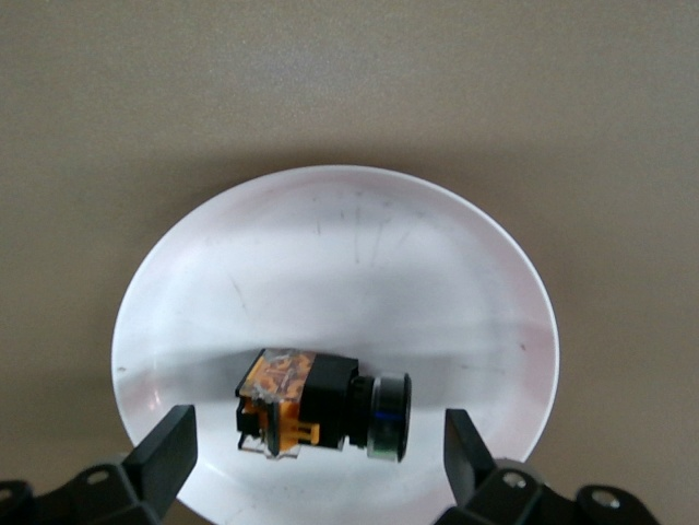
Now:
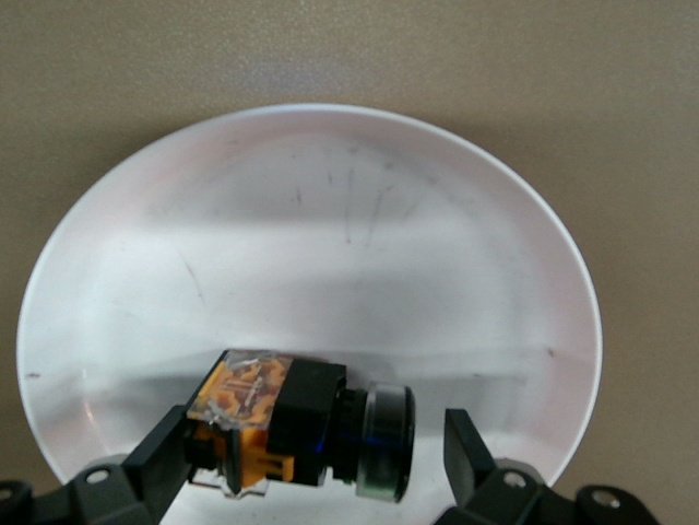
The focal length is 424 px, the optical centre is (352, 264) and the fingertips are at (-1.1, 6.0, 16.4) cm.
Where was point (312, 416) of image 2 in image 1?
[332, 393]
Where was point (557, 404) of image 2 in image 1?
[528, 386]
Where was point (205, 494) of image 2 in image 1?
[251, 459]
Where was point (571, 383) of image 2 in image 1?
[538, 370]
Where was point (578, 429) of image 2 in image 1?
[545, 408]
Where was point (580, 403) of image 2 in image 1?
[546, 387]
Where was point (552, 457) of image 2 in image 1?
[527, 432]
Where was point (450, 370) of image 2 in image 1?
[440, 359]
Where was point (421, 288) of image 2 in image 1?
[414, 296]
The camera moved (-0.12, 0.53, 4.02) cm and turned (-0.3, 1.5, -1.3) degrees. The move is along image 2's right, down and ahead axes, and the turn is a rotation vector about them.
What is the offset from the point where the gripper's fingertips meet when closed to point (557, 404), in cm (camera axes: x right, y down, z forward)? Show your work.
Match in image 1: (528, 386)
Lens distortion: small
Without the rotation = (528, 386) rotated by (0.3, -1.5, 1.3) degrees = (512, 386)
Parallax in x = 512 − 557 = -45 px
Pixels from centre = 512 − 352 = 160 px
Depth = (focal length × move right − pixels from centre × move ahead) / parallax = (424 × (-0.12) − 160 × 4.02) / (-45) = (-50.88 − 643.2) / (-45) = -694.08 / (-45) = 15.4 cm
Right of the camera = (x − centre x) × depth / focal length = (557 − 352) × 15.4 / 424 = 7.4 cm
Down from the camera = (y − centre y) × depth / focal length = (404 − 264) × 15.4 / 424 = 5.1 cm
From the fingertips = (right, down, depth) − fingertips = (7.4, 5.1, 15.4) − (-1.1, 6.0, 16.4) = (8.5, -0.9, -1.0) cm
Between the fingers? no
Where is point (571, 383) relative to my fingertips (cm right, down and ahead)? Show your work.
Match in image 1: (538, 370)
Lens distortion: small
Without the rotation = (538, 370) rotated by (0.3, -1.5, 1.3) degrees = (522, 371)
Parallax in x = 522 − 571 = -49 px
Pixels from centre = 522 − 352 = 170 px
Depth = (focal length × move right − pixels from centre × move ahead) / parallax = (424 × (-0.12) − 170 × 4.02) / (-49) = (-50.88 − 683.4) / (-49) = -734.28 / (-49) = 15.0 cm
Right of the camera ≈ 7.9 cm
Down from the camera ≈ 4.2 cm
From the fingertips = (right, down, depth) − fingertips = (7.9, 4.2, 15.0) − (-1.1, 6.0, 16.4) = (9.0, -1.8, -1.4) cm
Between the fingers? no
